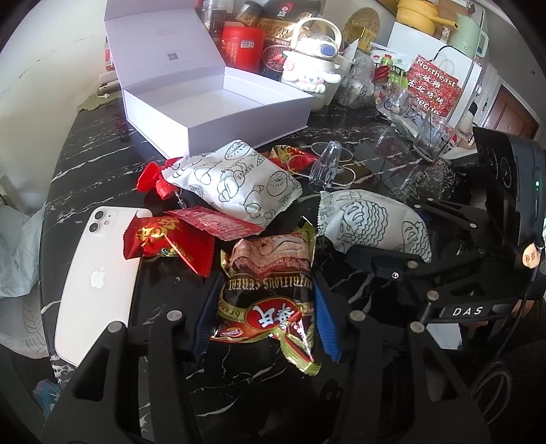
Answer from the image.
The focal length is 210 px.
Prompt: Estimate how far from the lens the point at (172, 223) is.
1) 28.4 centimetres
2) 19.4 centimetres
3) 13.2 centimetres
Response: 3

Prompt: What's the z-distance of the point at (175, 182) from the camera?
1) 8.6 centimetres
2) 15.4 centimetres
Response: 2

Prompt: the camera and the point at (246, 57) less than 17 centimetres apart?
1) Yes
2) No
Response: 2

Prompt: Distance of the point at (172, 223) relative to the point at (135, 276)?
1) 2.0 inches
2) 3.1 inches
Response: 1

